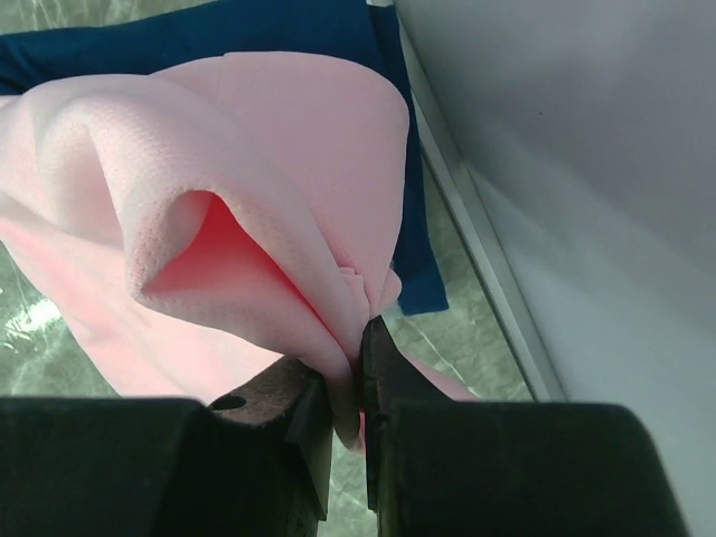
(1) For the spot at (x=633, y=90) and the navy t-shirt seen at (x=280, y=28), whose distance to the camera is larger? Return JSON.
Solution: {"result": "navy t-shirt seen at (x=280, y=28)"}
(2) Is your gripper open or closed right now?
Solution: Closed, pinching some fabric
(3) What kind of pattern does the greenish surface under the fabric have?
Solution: A marble-like pattern with pale veins
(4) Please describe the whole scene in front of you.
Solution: My dark gripper is pinching a piece of pale pink fabric, which bunches up and folds where it is held. Dark blue fabric lies partly beneath it on a greenish, marble-like surface. A plain greyish-white panel or wall runs along the right side.
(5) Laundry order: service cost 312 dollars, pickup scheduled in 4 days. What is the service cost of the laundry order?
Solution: 312 dollars
